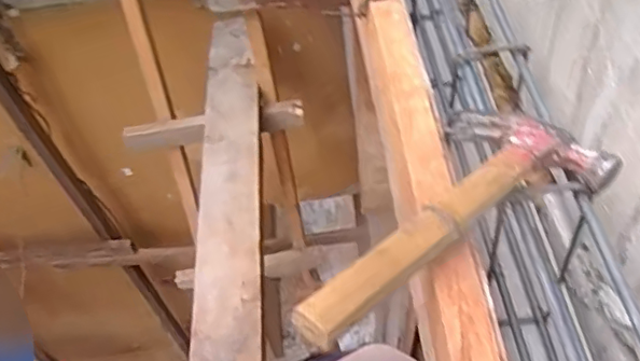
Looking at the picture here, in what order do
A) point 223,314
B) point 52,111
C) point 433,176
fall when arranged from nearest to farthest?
point 433,176
point 223,314
point 52,111

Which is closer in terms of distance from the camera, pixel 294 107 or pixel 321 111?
pixel 294 107

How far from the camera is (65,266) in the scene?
7.851 ft

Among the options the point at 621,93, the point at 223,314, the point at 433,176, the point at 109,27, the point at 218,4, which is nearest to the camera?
the point at 433,176

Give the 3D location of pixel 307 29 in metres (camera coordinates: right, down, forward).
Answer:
(-0.035, -0.435, 1.771)

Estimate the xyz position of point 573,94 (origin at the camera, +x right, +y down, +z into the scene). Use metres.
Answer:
(0.250, -0.085, 0.593)

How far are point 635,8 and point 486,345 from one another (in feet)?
0.93

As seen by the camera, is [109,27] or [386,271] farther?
[109,27]

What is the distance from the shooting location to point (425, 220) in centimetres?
39.7

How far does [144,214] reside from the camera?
7.365ft

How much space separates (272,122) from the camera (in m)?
1.42

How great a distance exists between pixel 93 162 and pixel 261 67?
907 millimetres

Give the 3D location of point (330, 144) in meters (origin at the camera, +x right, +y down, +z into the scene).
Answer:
(0.037, -0.129, 2.212)

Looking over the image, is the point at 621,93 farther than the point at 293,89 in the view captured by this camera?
No

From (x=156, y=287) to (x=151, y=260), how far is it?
0.14 m

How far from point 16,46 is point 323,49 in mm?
859

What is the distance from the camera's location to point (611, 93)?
51.3 centimetres

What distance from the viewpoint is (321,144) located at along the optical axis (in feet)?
7.26

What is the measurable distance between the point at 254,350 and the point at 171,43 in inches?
38.05

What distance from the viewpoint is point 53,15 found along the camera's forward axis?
1672 mm

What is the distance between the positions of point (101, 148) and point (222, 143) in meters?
0.85

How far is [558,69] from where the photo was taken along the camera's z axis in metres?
0.62

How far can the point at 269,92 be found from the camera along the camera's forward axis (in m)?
1.46
